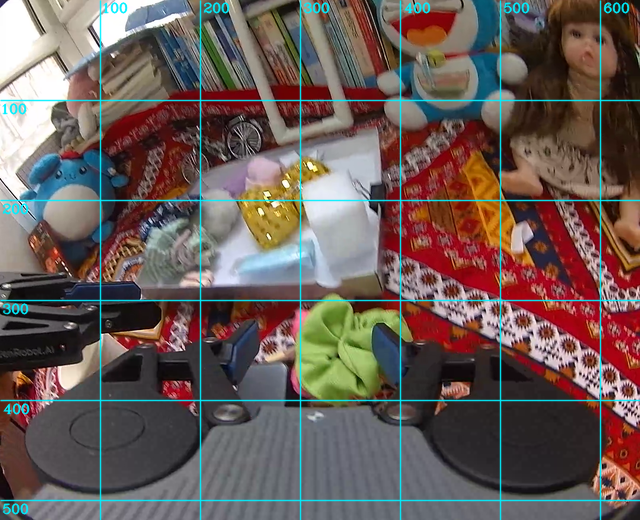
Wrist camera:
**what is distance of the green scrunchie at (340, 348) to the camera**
178 millimetres

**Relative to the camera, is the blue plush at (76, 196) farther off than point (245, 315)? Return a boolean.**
True

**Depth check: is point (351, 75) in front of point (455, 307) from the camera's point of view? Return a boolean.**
False

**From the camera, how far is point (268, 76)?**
453 millimetres

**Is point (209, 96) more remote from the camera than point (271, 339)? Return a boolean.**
True

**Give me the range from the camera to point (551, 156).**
228 millimetres

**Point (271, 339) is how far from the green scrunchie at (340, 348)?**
96 millimetres

